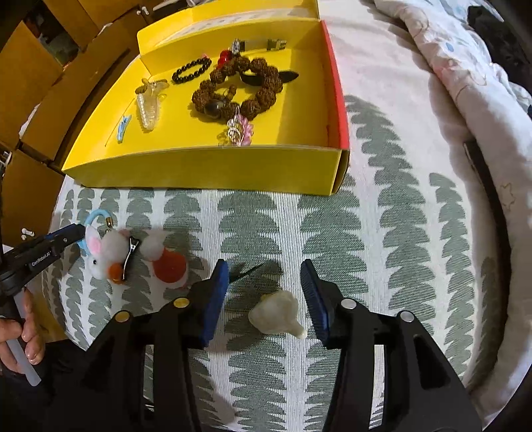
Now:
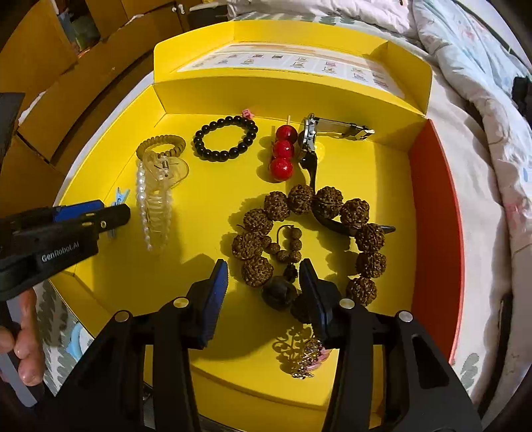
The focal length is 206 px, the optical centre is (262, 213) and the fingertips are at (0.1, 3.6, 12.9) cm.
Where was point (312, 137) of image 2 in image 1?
[237, 48]
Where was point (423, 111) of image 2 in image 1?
[318, 18]
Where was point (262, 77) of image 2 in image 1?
[210, 31]
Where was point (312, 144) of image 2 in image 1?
[236, 50]
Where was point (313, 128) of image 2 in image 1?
[237, 44]
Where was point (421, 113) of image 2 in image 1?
[315, 19]
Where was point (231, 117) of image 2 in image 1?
[195, 61]
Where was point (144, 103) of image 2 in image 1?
[134, 70]
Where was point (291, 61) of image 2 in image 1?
[230, 20]
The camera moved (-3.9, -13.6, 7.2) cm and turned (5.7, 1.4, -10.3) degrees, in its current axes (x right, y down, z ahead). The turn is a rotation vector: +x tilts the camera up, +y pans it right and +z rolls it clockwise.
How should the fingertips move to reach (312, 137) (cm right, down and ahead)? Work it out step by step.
Match in image 1: (237, 48)
Lens distortion: too large to triangulate
Depth by eye ≈ 14.6 cm
Right of the camera ≈ 3.8 cm
Down from the camera ≈ -5.8 cm
From the fingertips = (right, down, depth) - fingertips = (3.8, -5.8, 14.6) - (0.1, 3.6, 12.9) = (3.7, -9.4, 1.7) cm
Between the fingers? no
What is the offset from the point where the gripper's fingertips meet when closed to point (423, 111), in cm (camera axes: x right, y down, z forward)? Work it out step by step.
Match in image 1: (318, 18)
Lens distortion: too large to triangulate
Depth by eye ≈ 13.8 cm
Right of the camera ≈ 16.0 cm
Down from the camera ≈ -10.1 cm
From the fingertips = (right, down, depth) - fingertips = (16.0, -10.1, 13.8) - (0.1, 3.6, 12.9) = (15.9, -13.7, 0.9) cm
Between the fingers? no
